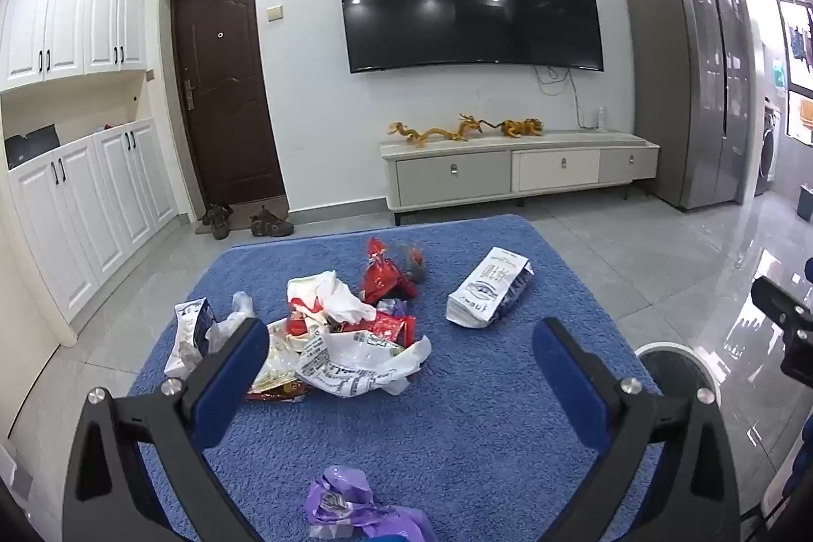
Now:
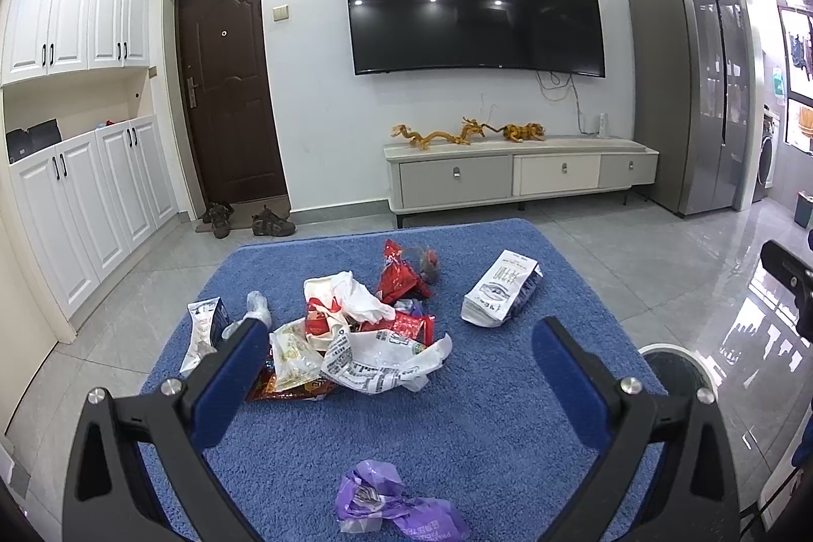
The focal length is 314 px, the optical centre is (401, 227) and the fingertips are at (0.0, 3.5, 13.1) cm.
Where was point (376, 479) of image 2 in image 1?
[343, 485]
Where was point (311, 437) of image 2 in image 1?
[288, 439]
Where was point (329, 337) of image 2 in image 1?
[307, 338]
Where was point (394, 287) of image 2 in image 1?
[376, 287]
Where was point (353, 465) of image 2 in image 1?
[324, 469]
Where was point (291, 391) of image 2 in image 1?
[270, 392]
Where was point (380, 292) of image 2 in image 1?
[363, 292]
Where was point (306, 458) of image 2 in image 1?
[282, 460]
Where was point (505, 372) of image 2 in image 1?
[490, 376]
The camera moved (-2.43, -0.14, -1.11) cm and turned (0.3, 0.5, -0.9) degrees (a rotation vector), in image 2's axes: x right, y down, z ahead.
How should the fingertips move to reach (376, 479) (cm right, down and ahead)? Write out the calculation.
Same point in image 1: (343, 485)
Lens distortion: too large to triangulate
Depth by eye ≈ 15.5 cm
Right of the camera ≈ -1.6 cm
Down from the camera ≈ 16.4 cm
From the fingertips = (right, down, depth) - fingertips = (-1.6, 16.4, 15.5) - (0.0, 3.5, 13.1) = (-1.6, 12.9, 2.4) cm
Would closing now pinch that exact spot? no
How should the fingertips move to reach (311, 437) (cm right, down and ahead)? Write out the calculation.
Same point in image 1: (288, 439)
Lens distortion: too large to triangulate
Depth by eye ≈ 23.1 cm
Right of the camera ≈ -8.2 cm
Down from the camera ≈ 19.1 cm
From the fingertips = (right, down, depth) - fingertips = (-8.2, 19.1, 23.1) - (0.0, 3.5, 13.1) = (-8.2, 15.6, 10.0) cm
Would closing now pinch that exact spot? no
